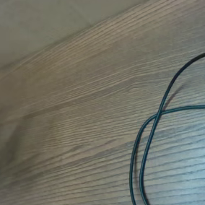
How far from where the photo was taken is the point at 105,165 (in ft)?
1.265

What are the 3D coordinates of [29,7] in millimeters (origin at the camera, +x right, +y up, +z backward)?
(-141, 184, -464)

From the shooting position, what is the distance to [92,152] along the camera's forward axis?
0.409 meters

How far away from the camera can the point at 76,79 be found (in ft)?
1.586

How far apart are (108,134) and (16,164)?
23.4 cm

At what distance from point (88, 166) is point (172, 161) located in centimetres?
14.7

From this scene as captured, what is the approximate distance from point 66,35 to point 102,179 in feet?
1.084

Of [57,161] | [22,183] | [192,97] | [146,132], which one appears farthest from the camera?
[22,183]

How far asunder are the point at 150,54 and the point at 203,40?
0.285 ft

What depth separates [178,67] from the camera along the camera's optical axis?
369 mm

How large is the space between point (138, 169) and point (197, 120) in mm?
113

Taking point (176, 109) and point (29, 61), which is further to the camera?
point (29, 61)

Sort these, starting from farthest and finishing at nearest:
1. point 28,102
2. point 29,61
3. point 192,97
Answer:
point 29,61, point 28,102, point 192,97

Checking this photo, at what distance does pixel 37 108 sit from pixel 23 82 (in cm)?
10.0

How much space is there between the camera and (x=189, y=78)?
35.3 centimetres

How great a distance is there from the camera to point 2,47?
22.70 inches

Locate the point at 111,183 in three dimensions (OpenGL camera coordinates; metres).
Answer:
(0.015, -0.130, -0.370)

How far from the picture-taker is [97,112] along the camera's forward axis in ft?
1.406

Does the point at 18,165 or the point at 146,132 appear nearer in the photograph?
the point at 146,132

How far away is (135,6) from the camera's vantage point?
0.457m

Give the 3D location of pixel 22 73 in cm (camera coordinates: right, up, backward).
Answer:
(-19.9, 7.3, -59.5)

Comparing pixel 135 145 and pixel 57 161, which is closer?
pixel 135 145

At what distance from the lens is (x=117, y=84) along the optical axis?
424 millimetres
